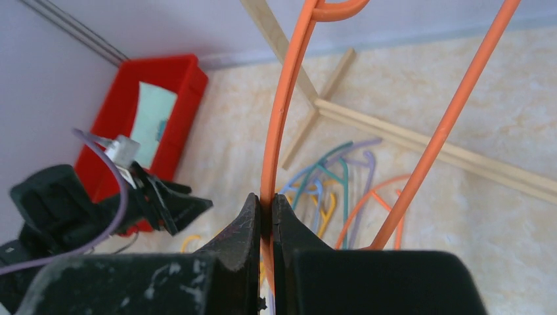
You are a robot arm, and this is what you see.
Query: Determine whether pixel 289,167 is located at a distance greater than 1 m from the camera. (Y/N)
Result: N
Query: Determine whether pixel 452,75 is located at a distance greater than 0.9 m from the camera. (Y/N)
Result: N
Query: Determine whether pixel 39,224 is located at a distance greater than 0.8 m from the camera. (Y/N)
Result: N
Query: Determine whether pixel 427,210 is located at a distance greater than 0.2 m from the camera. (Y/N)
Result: Y
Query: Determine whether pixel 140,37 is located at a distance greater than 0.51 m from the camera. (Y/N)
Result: Y
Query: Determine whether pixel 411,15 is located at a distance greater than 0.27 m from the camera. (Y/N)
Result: Y
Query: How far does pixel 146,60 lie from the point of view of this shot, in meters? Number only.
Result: 0.737
